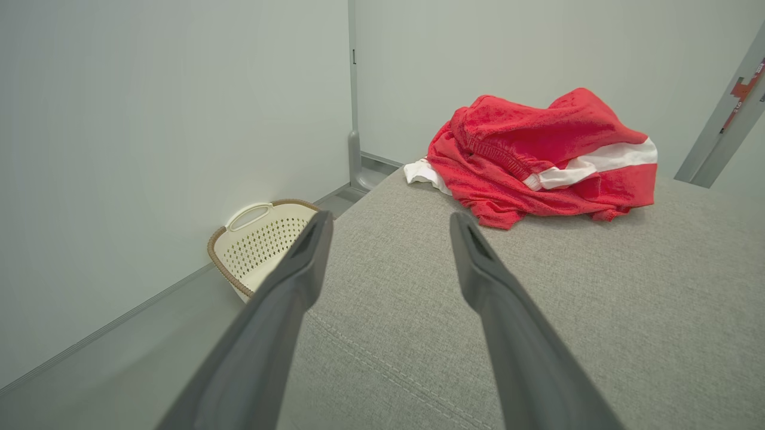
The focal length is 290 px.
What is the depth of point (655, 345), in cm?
21.3
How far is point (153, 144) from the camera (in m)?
0.466
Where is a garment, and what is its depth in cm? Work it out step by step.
Location: (538, 162)
Opposite edges: (526, 106), (534, 215)
Size in the image = √((534 - 526)² + (215 - 106)²) = 109 px
Physical size ≈ 11.4 cm
Depth = focal length × physical size / size in the image = 290 × 11.4 / 109 = 30.3 cm
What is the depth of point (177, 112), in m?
0.477
